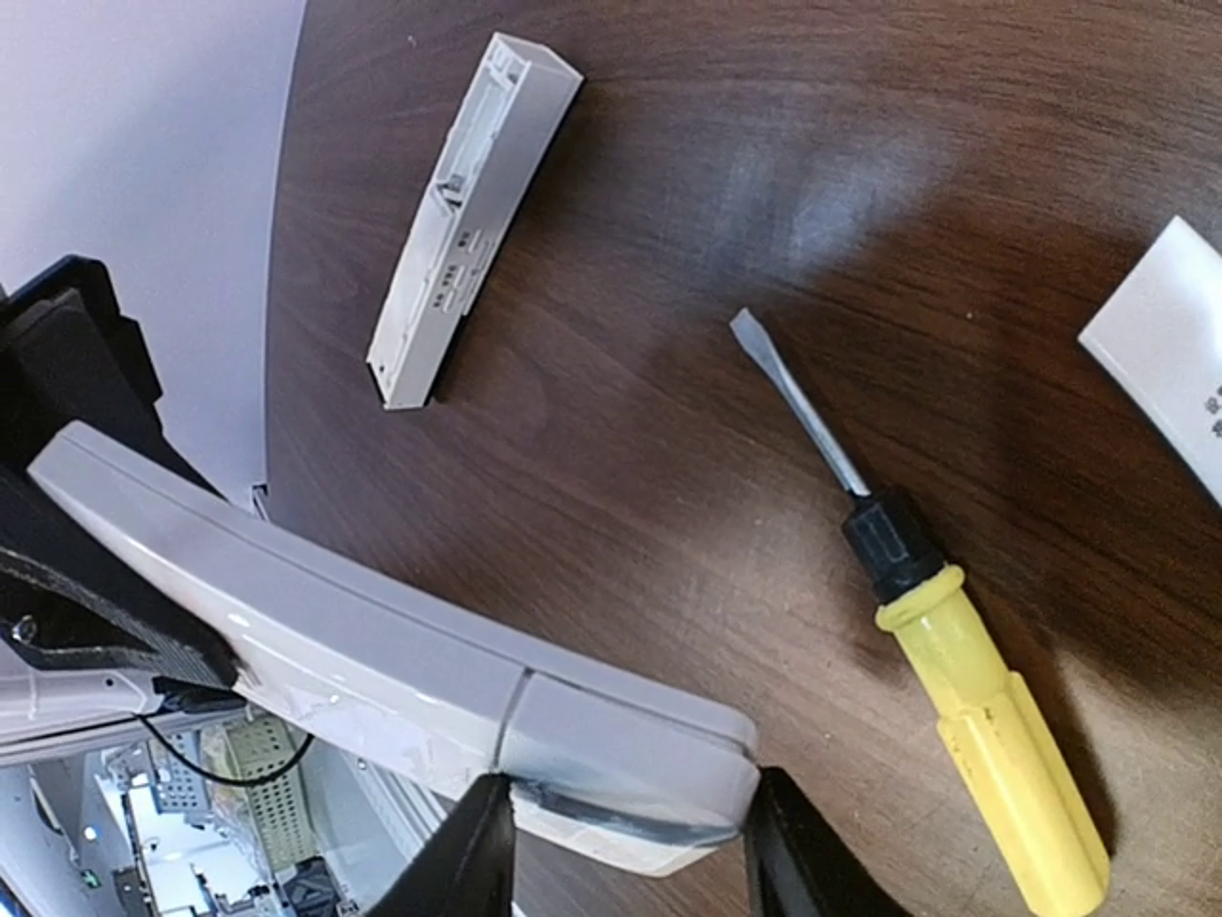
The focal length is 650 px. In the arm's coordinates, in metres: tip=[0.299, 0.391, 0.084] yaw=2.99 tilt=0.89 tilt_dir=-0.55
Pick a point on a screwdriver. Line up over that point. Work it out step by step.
Screwdriver: at (995, 734)
Going straight down, the gripper lands at: (630, 801)
Error right in the image ≈ 0.039 m
Error up in the image ≈ 0.002 m
Image right, in the arm's axes = (cos(yaw), sin(yaw)) = (cos(2.99), sin(2.99)) = (-0.989, 0.151)
Image up, in the arm's axes = (-sin(yaw), cos(yaw)) = (-0.151, -0.989)
Move = error right * image right + error up * image up = 0.039 * (-0.989, 0.151) + 0.002 * (-0.151, -0.989) = (-0.039, 0.004) m
New position = tip + move = (0.299, 0.391) + (-0.039, 0.004) = (0.260, 0.395) m
Length of the move = sqrt((-0.039)^2 + 0.004^2) = 0.039 m
Lined up to begin with (within 0.02 m)? 0.039 >= 0.02, so no
